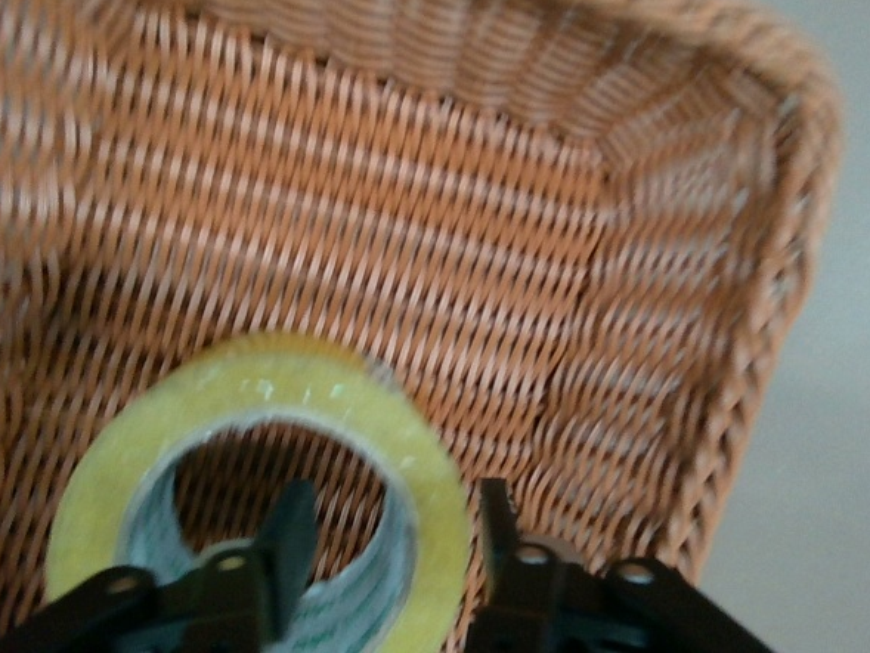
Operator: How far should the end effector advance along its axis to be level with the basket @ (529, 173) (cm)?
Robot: 4.2 centimetres
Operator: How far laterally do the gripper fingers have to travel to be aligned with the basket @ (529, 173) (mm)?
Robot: 44 millimetres to the right
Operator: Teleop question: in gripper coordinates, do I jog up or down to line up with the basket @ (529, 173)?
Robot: up
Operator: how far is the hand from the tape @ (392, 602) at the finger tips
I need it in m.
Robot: 0.025 metres
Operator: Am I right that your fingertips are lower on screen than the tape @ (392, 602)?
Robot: no
